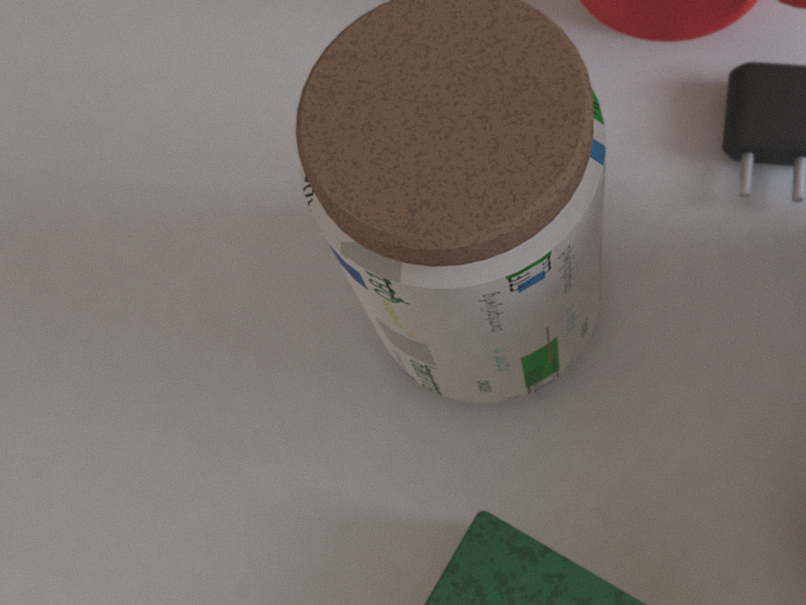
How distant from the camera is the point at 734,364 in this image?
378 millimetres

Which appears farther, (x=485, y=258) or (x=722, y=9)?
(x=722, y=9)

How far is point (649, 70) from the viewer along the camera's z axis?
0.426 metres

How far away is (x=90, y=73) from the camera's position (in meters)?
0.470

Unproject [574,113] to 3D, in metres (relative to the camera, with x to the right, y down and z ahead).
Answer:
(0.044, -0.048, 0.265)

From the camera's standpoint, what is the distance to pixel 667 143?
41.3cm

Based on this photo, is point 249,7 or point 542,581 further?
point 249,7

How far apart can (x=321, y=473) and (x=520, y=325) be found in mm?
115

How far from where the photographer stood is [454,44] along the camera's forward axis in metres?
0.278

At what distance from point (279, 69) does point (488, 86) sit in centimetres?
20.3

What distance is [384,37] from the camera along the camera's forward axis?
0.283 m

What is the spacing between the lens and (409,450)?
1.265ft

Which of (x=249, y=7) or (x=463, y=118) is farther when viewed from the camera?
(x=249, y=7)

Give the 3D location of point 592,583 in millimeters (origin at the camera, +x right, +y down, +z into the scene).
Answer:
(59, 87, 325)

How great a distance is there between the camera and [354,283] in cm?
31.2

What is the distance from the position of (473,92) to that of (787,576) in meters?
0.199

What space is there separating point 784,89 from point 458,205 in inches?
7.61

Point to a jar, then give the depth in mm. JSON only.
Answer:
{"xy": [461, 188], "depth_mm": 263}
